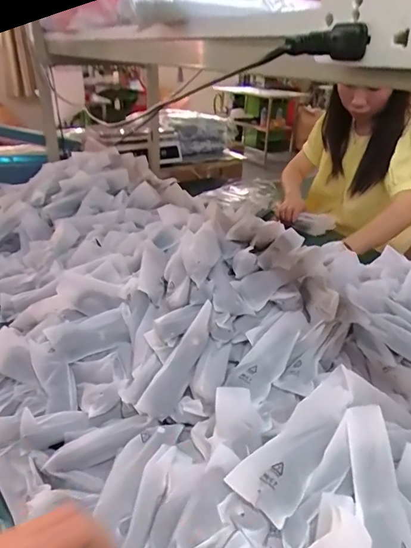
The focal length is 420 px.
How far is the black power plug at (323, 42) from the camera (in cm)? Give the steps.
Endpoints: (285, 41), (370, 41)
True size ≈ 4.7 cm
Size in pixels = 370 - 285 = 85 px
Depth = focal length * true size / size in pixels = 420 * 4.7 / 85 = 23.2 cm
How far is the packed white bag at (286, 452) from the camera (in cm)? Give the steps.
Endpoints: (350, 394), (251, 505)
True size ≈ 14.9 cm
Size in pixels = sqrt((350 - 251)^2 + (505 - 394)^2) = 149 px
Depth = focal length * true size / size in pixels = 420 * 14.9 / 149 = 42.0 cm
